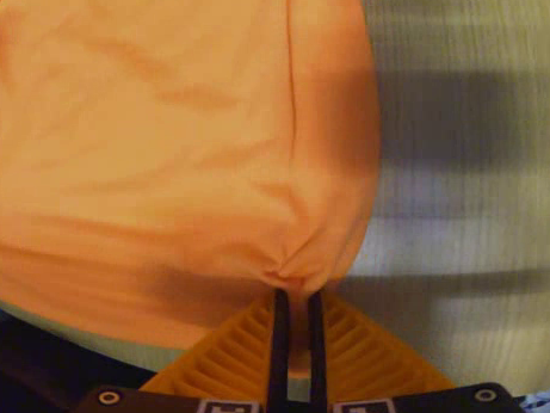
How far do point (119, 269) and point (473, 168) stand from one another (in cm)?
15.5

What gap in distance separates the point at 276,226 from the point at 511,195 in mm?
90

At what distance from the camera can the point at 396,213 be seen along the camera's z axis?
13.6 centimetres

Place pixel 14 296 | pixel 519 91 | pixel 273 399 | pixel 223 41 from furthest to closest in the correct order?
pixel 14 296
pixel 223 41
pixel 519 91
pixel 273 399

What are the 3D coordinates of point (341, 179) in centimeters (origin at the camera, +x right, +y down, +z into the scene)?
(2.4, -1.1, 13.7)

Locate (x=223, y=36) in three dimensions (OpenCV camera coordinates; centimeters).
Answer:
(-2.2, -8.0, 14.5)

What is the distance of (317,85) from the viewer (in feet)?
0.450

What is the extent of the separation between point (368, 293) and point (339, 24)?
12.0 cm

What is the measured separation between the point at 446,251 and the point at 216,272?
89 mm

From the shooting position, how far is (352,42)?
0.134 m

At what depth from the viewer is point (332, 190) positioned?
138 millimetres

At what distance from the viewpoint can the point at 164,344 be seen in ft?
0.553

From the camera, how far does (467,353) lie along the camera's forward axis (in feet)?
0.431

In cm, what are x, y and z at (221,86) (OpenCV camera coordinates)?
(-2.2, -5.4, 14.6)

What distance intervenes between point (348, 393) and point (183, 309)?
0.093m

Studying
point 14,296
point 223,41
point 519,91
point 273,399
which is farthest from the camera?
point 14,296

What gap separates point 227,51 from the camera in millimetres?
145

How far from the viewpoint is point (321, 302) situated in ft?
0.432

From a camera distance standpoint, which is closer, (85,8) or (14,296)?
(85,8)

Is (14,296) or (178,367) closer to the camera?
(178,367)

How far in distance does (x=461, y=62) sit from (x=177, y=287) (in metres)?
0.155

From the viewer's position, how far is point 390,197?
136 millimetres

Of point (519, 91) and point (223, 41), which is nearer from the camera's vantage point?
point (519, 91)
